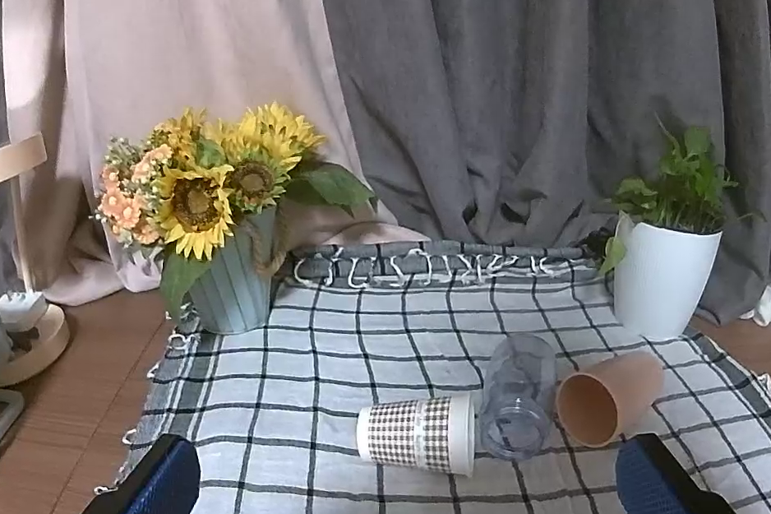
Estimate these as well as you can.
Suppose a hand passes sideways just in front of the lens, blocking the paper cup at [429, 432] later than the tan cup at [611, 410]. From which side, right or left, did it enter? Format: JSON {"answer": "right"}
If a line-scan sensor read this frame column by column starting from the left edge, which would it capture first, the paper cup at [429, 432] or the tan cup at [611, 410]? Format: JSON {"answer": "the paper cup"}
